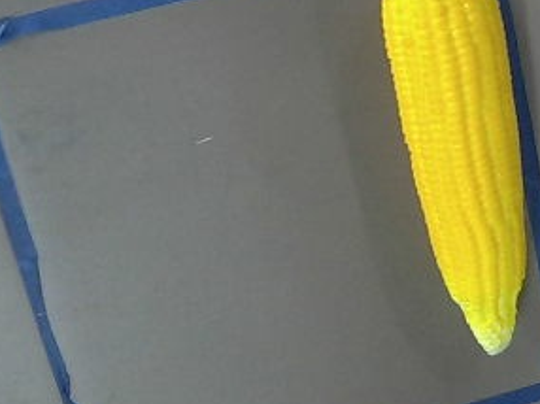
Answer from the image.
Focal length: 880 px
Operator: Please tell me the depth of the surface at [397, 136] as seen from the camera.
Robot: 40.6 cm, roughly.
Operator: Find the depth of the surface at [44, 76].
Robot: Estimated at 39.7 cm.
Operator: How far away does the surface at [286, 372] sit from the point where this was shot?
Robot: It's 43.8 cm away.
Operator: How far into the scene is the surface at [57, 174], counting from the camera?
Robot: Close to 40.9 cm.
